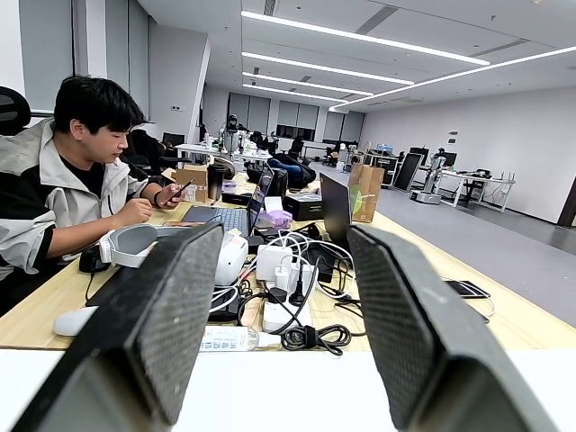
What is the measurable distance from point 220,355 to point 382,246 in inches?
16.72

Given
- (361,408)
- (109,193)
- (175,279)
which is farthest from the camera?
(109,193)

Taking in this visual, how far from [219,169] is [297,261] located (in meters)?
0.93

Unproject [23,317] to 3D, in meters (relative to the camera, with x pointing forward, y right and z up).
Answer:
(0.455, -0.443, -0.159)

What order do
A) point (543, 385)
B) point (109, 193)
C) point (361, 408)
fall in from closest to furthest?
point (361, 408), point (543, 385), point (109, 193)

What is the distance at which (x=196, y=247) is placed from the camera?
0.08 meters

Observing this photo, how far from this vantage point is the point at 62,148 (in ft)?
2.65

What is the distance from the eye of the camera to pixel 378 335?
0.249 ft

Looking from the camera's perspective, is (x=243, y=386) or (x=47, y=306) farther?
(x=47, y=306)

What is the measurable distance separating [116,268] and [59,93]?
511 millimetres

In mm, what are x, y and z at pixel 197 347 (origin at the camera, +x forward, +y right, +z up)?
(80, -26, -37)

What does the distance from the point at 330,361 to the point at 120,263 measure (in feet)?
1.40

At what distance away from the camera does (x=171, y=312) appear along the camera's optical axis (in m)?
0.06

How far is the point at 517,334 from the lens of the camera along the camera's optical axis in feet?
1.97

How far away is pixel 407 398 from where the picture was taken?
62 millimetres

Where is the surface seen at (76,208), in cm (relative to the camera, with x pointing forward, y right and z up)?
(85.3, -65.3, 4.5)

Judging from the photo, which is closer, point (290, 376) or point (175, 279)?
point (175, 279)

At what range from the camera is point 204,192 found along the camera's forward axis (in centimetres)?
129.8

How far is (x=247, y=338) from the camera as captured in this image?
441 millimetres

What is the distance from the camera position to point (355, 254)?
9.3 centimetres

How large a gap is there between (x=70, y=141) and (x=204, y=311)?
3.192 feet

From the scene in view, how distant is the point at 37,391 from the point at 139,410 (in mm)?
22

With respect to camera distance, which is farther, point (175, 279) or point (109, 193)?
point (109, 193)
